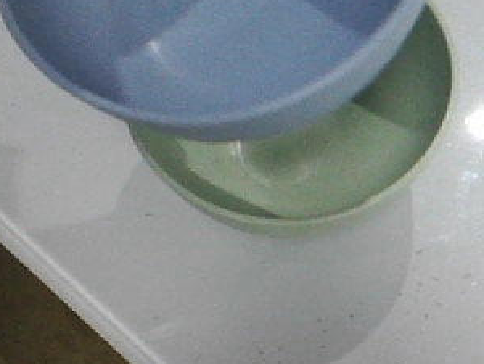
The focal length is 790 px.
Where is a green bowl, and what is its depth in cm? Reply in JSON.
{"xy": [314, 174], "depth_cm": 35.4}
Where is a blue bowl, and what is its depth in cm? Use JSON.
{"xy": [214, 16], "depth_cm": 31.1}
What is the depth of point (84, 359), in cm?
123.6
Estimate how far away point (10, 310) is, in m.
1.271
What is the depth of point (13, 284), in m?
1.285
